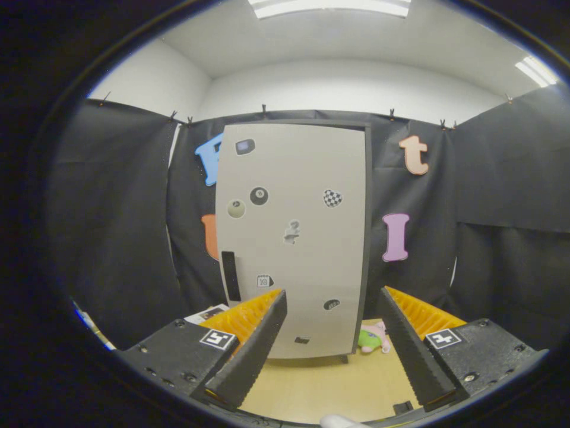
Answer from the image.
In this image, the depth of the spot at pixel <256, 104> is roughly one thousand two hundred thirty-nine millimetres.
In this image, the depth of the spot at pixel <461, 262> is roughly seven hundred eighty-eight millimetres.
In this image, the depth of the spot at pixel <335, 262> is roughly four hundred twenty-nine millimetres.
In this image, the depth of the chequered heart at <332, 198> is roughly four hundred thirty-five millimetres.
In this image, the depth of the black billiard ball at <259, 195> is roughly four hundred twenty-six millimetres.
In this image, the depth of the spot at pixel <392, 188> is roughly nine hundred fifty-two millimetres.
Straight-line distance, the black billiard ball at <259, 195> to the spot at pixel <392, 188>: eight hundred forty millimetres.
The distance from the chequered heart at <332, 198> to the spot at pixel <461, 262> is one thousand eighty-five millimetres.
